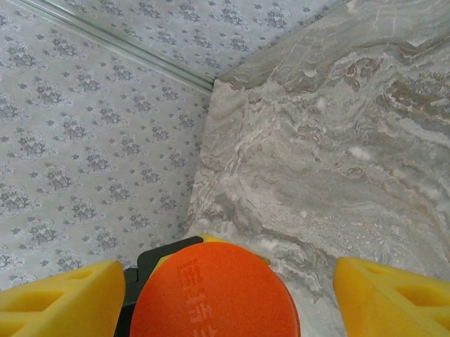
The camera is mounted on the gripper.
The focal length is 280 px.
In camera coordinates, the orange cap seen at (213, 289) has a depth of 8 cm.
